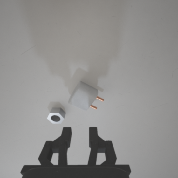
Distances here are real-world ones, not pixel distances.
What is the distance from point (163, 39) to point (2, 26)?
0.185m

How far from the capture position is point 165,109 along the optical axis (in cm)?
17.3

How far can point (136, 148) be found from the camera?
0.240 meters

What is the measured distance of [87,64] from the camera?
13.3 centimetres

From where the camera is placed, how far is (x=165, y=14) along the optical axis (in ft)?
0.343

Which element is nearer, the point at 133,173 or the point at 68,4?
the point at 68,4

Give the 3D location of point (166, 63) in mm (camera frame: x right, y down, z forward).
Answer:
(103, -34, 131)

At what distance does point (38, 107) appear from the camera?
17.4 centimetres

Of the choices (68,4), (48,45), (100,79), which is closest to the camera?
(68,4)

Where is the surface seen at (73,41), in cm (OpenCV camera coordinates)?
(-1.8, -5.7, 11.9)

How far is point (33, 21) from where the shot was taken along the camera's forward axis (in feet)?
0.356

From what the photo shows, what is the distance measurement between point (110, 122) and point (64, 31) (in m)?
0.169

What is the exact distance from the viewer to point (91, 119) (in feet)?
0.621

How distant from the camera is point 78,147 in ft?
0.792

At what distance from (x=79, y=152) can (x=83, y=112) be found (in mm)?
140

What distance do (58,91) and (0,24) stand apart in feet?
0.332

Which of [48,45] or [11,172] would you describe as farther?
[11,172]

